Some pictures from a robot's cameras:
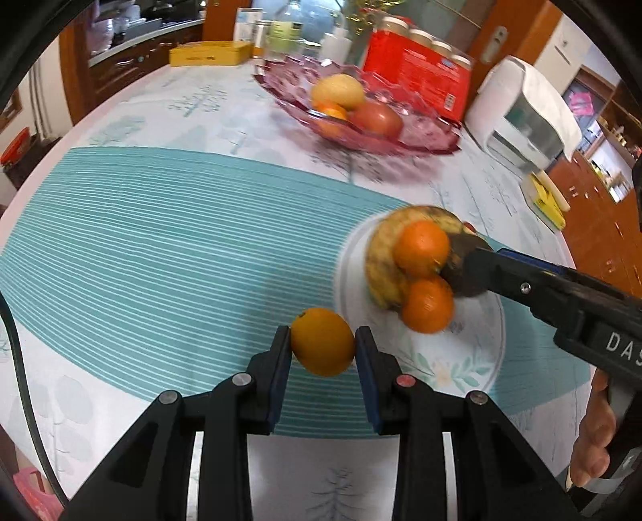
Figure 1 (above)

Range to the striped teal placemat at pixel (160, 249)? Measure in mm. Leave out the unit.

160

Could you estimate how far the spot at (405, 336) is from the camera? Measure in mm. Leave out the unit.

178

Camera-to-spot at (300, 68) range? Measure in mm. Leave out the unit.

281

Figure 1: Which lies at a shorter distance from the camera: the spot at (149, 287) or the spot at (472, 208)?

spot at (149, 287)

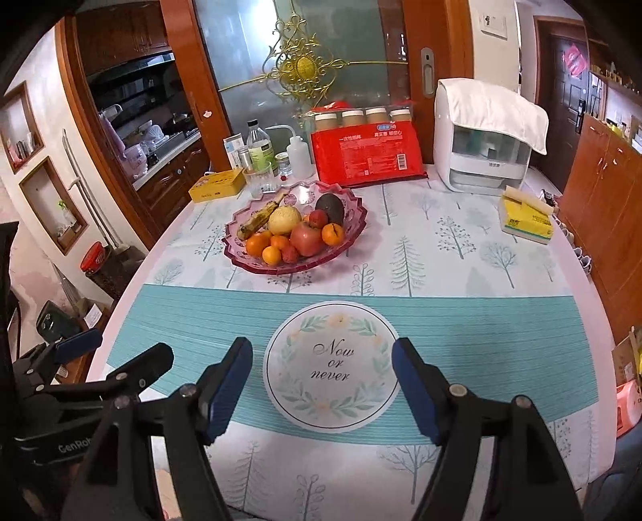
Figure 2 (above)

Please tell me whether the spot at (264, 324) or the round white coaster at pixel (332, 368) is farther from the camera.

spot at (264, 324)

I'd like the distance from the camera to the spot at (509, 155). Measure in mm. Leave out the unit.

422

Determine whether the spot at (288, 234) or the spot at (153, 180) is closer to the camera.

spot at (288, 234)

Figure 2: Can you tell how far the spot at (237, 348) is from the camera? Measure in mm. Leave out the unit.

111

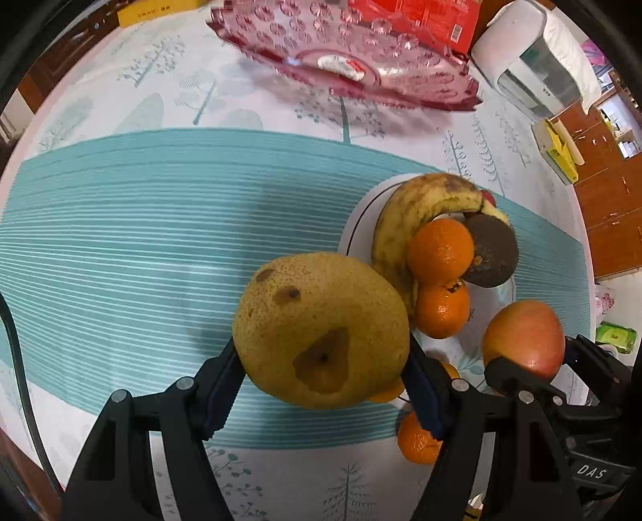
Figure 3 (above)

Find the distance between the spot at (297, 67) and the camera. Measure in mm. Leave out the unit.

106

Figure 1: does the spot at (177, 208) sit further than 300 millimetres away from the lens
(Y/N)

N.

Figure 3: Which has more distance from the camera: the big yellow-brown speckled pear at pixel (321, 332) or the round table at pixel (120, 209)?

round table

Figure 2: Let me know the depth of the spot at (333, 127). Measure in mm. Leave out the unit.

520

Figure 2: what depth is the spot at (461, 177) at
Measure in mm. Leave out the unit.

512

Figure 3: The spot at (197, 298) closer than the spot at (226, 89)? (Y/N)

Y.

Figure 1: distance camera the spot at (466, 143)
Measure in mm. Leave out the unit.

447

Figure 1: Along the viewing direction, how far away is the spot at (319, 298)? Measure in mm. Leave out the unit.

176

